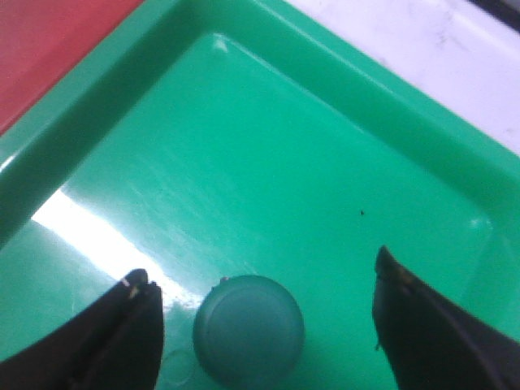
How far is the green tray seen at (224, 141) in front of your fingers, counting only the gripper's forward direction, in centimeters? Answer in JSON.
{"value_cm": 13.2}

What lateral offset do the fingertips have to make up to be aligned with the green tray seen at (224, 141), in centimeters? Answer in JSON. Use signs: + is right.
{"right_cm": -2.3}

